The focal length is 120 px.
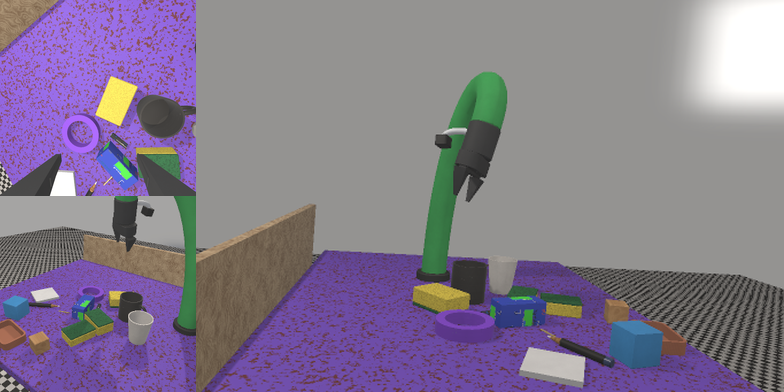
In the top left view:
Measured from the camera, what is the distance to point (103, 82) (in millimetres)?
345

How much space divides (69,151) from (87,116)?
0.138m

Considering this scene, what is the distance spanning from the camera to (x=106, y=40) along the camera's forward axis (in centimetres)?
33.2

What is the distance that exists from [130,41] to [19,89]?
36.9 centimetres

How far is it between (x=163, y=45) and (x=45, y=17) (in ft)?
1.109

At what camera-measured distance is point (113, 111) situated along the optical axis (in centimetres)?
30.7

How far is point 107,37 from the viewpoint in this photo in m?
0.331

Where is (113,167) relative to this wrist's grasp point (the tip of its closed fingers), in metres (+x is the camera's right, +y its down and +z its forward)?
(0.038, 0.121, 0.200)

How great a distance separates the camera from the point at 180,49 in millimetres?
296

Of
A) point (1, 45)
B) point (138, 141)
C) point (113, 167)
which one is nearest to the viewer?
point (113, 167)

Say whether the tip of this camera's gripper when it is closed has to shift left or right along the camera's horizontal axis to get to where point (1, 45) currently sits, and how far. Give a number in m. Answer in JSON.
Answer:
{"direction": "left", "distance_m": 0.340}

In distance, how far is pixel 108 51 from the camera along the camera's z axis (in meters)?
0.334

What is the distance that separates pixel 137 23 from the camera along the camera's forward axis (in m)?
0.312

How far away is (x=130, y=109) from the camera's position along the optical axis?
335 millimetres

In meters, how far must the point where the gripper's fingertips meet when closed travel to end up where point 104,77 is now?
0.256

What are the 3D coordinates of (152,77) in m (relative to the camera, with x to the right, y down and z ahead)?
(0.137, -0.051, 0.316)

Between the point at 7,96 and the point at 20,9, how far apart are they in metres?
0.268

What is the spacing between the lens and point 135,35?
12.39 inches

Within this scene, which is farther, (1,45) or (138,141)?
(1,45)

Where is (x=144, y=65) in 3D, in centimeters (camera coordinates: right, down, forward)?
(11.7, -8.1, 31.7)

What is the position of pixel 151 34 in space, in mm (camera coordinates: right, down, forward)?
(131, -157, 307)

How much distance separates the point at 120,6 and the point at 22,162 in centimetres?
57.0

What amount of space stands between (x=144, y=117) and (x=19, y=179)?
0.481 m

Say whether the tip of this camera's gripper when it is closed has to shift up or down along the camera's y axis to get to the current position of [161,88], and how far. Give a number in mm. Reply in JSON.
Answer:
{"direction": "up", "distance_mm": 77}

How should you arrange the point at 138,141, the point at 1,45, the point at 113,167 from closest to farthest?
the point at 113,167 < the point at 138,141 < the point at 1,45

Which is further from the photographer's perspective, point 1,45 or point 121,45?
point 1,45

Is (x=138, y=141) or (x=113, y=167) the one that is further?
(x=138, y=141)
